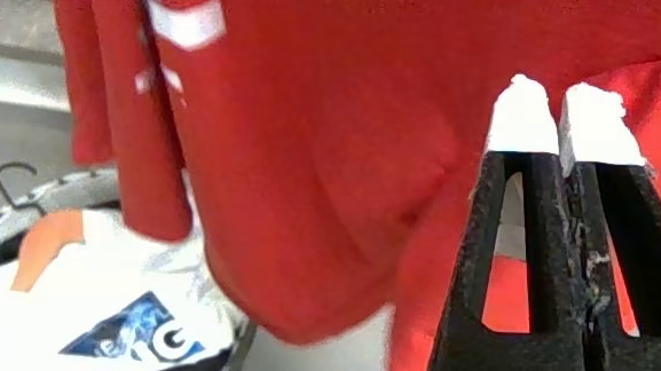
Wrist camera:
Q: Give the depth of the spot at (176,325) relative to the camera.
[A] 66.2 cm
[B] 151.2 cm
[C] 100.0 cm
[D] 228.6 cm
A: C
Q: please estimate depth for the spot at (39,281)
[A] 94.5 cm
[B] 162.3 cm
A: A
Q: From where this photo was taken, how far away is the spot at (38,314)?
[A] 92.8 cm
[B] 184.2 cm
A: A
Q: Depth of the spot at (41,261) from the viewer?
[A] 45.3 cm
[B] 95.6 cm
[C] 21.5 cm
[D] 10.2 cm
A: B
